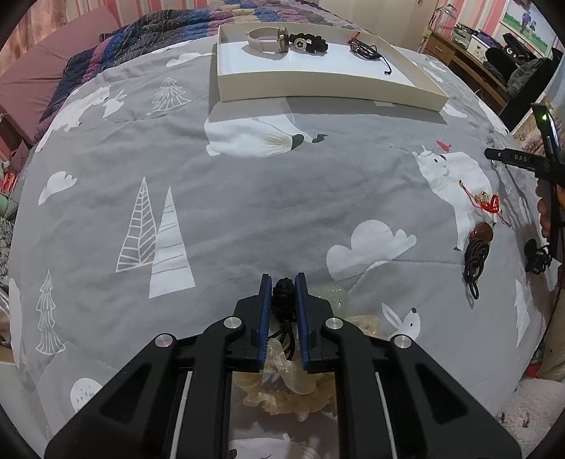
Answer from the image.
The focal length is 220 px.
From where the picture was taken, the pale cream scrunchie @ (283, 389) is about 8.2 centimeters away.
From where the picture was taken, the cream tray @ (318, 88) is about 20.6 centimeters away.
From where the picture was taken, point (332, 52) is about 28.6 centimeters away.
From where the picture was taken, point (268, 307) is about 8.9 centimeters away.
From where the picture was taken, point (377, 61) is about 29.8 centimeters away.
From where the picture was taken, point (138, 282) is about 12.7 centimeters away.
